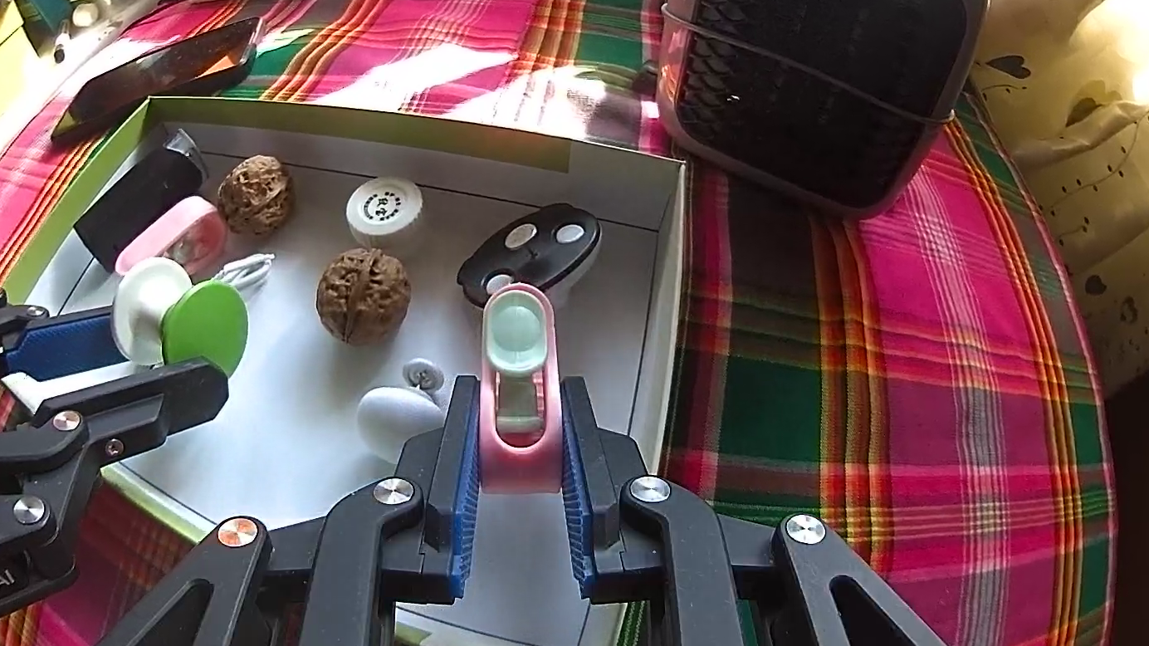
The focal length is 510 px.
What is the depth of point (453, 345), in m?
0.155
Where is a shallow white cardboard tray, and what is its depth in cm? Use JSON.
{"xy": [284, 451], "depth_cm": 13.5}
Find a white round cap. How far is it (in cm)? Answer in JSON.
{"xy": [385, 211], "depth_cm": 16.3}
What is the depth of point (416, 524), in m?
0.074
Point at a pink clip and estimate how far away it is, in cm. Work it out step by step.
Pixel: (519, 360)
Opposite edges: (481, 388), (559, 388)
Apparent span = 559 − 481 = 78 px
Physical span ≈ 1.7 cm
Depth = focal length × physical span / apparent span = 510 × 1.7 / 78 = 11.1 cm
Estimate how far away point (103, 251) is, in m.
0.160
